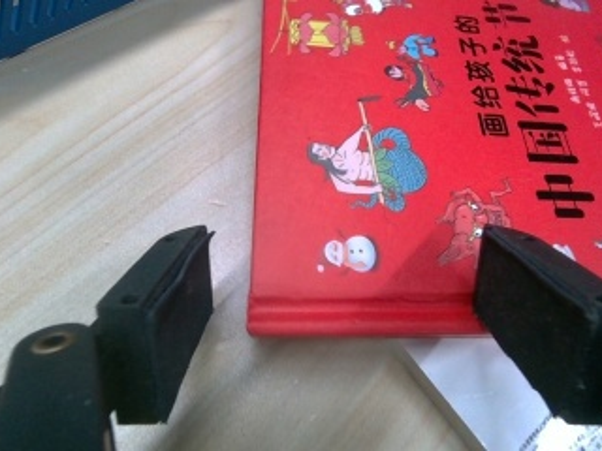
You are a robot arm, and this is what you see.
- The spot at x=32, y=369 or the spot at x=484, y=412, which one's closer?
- the spot at x=32, y=369
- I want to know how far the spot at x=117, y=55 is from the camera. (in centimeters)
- 15.2 centimetres
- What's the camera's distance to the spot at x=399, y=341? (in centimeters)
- 11.3 centimetres
